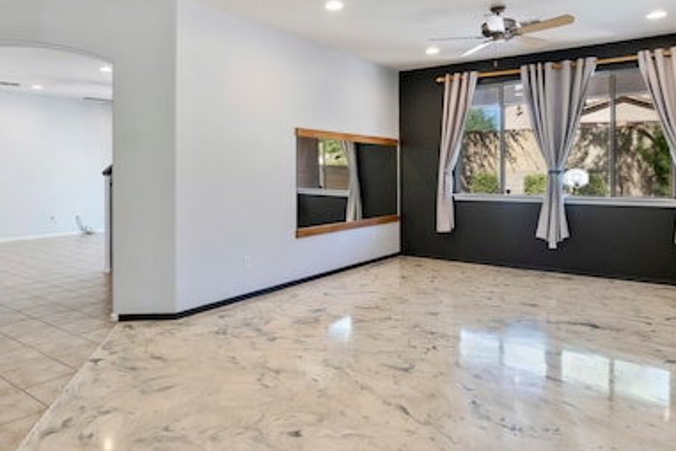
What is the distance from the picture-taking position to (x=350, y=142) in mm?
6258

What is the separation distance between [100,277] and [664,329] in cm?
542

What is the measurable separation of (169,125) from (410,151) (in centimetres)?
408

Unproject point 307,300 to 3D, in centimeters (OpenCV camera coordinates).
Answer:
(-30, 68, 495)

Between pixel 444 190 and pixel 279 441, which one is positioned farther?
pixel 444 190

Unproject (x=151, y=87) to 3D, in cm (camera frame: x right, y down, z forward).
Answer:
(-149, -110, 393)

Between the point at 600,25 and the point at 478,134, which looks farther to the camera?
the point at 478,134

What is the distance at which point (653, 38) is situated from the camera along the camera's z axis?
572 centimetres

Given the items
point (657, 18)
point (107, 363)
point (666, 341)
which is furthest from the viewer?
point (657, 18)

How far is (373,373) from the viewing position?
3.30m

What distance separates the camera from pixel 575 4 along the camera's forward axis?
4454 mm

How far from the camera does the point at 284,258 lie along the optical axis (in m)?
5.33

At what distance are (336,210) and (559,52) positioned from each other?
3189mm

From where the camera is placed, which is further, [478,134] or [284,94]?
[478,134]

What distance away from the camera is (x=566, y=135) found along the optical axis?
615cm

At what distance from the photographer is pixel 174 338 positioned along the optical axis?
379cm

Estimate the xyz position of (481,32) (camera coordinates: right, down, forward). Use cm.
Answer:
(133, -181, 484)

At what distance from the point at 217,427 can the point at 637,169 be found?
549cm

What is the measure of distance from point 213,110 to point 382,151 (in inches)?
123

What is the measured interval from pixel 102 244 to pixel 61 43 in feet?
17.3

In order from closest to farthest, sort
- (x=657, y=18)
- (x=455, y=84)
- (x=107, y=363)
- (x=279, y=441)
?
(x=279, y=441), (x=107, y=363), (x=657, y=18), (x=455, y=84)

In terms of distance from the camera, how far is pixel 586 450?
2567 mm

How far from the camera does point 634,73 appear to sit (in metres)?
6.01
